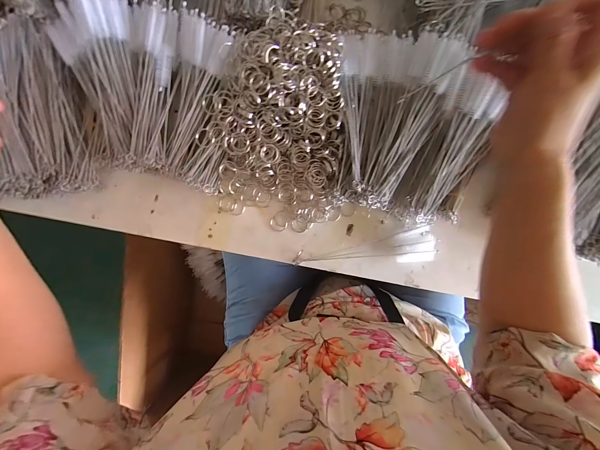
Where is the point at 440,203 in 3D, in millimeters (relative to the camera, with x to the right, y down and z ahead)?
(197, -30, 358)

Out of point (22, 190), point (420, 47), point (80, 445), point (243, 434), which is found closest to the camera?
point (243, 434)

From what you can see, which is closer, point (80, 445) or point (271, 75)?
point (80, 445)

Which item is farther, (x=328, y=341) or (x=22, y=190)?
(x=22, y=190)

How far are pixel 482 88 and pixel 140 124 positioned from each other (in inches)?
16.93

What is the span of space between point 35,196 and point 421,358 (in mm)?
519

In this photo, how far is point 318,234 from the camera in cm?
38.5

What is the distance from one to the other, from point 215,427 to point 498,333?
11.16 inches

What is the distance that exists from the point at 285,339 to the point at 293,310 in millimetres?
103

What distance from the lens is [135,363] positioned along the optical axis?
0.680 meters

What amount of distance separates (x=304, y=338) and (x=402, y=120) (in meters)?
0.292

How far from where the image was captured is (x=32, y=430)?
20.8 cm

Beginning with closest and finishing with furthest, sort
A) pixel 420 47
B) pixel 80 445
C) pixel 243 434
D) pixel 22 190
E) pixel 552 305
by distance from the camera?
1. pixel 243 434
2. pixel 80 445
3. pixel 552 305
4. pixel 420 47
5. pixel 22 190

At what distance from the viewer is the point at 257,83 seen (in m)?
0.326

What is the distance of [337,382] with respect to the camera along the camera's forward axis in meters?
0.214

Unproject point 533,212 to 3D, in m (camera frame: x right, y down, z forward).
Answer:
(0.213, -0.011, 0.234)

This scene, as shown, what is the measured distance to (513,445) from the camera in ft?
0.618

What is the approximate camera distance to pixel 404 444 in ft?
0.549

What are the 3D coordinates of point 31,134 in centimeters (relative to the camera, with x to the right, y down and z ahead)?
(-35.9, -12.1, 34.3)

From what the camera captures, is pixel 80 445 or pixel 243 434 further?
pixel 80 445

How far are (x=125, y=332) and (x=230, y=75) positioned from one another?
2.184ft

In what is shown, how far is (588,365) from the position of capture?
228 mm

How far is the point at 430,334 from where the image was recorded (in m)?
0.362
